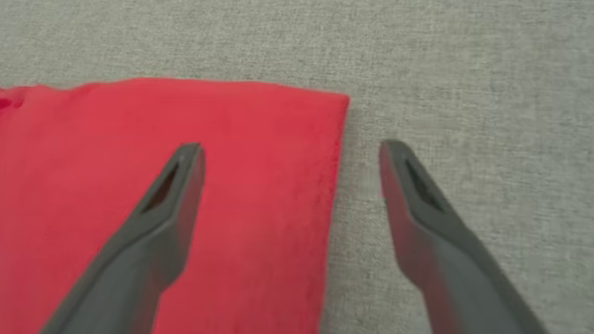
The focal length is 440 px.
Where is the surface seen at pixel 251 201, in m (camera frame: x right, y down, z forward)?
(-0.016, 0.012, 0.154)

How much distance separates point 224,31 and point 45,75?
0.105 m

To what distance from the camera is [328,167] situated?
155mm

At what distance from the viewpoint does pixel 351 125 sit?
17.2 centimetres

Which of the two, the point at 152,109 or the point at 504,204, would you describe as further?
the point at 152,109

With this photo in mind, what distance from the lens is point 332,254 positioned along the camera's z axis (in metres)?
0.157

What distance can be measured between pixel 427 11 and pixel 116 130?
0.468 feet

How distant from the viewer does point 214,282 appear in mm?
145

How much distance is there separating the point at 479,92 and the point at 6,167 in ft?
0.645

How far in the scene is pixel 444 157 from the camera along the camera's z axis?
159mm

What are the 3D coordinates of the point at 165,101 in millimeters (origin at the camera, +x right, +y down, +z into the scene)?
(-55, -27, 177)

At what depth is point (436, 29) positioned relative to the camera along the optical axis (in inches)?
7.11

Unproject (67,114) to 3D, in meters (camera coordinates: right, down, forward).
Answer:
(-0.101, -0.023, 0.184)

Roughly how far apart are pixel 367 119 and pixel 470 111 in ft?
0.124

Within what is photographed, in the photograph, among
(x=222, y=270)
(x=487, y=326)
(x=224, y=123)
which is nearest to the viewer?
(x=487, y=326)

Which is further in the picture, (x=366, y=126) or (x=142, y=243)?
(x=366, y=126)

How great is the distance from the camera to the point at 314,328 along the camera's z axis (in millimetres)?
142

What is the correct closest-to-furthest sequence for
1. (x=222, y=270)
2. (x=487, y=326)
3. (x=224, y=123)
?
(x=487, y=326)
(x=222, y=270)
(x=224, y=123)

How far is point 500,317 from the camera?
6.8 centimetres

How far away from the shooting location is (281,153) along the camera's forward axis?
6.25 inches

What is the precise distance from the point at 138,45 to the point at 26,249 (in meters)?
0.111

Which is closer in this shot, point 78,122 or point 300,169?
point 300,169

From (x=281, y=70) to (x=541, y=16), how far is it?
4.28 inches
